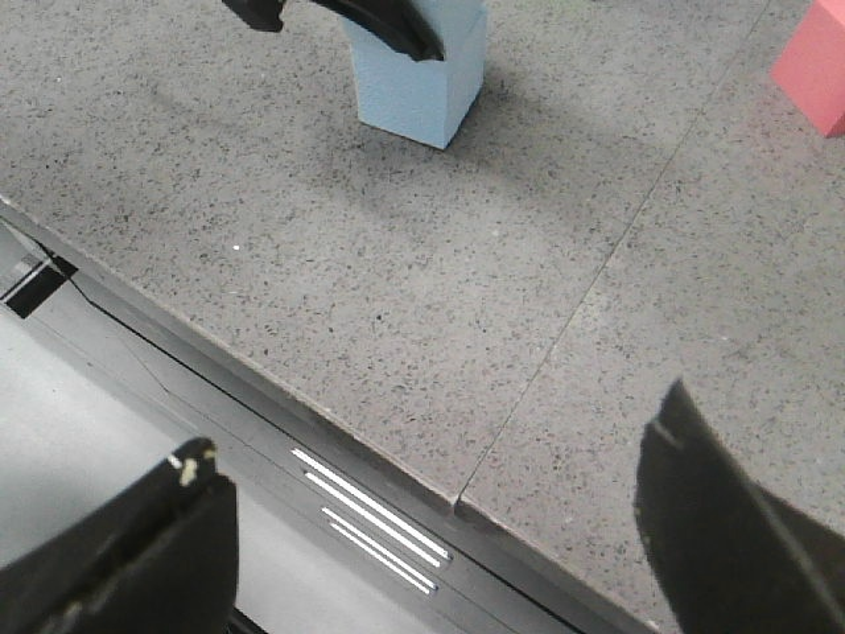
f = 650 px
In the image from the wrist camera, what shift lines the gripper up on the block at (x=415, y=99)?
0.7 centimetres to the left and 4.8 centimetres up
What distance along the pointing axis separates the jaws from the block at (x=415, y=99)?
29.2 centimetres
